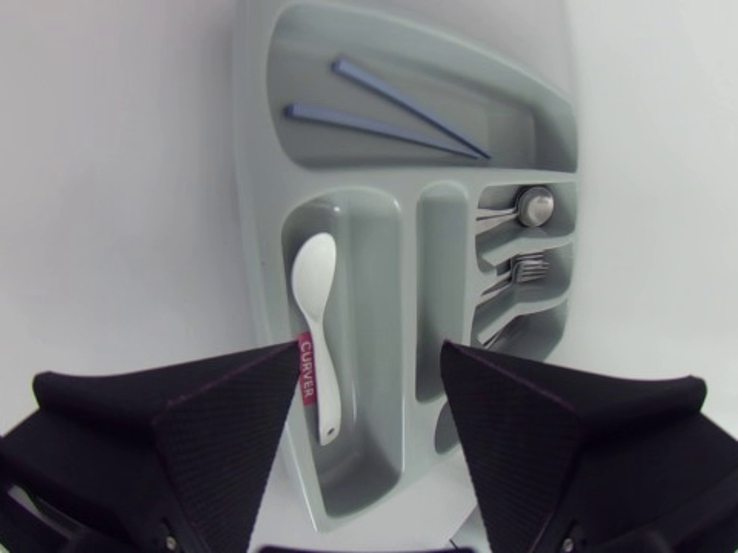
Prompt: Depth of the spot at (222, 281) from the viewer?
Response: The camera is separated from the spot at (222, 281) by 14.1 cm.

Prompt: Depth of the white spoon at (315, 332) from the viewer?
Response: The camera is separated from the white spoon at (315, 332) by 17.0 cm.

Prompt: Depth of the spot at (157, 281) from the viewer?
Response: The camera is separated from the spot at (157, 281) by 12.0 cm.

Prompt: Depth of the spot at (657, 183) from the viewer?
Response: The camera is separated from the spot at (657, 183) by 43.8 cm.

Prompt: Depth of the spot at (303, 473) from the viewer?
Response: The camera is separated from the spot at (303, 473) by 14.9 cm.

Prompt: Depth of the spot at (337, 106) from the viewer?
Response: The camera is separated from the spot at (337, 106) by 16.3 cm.

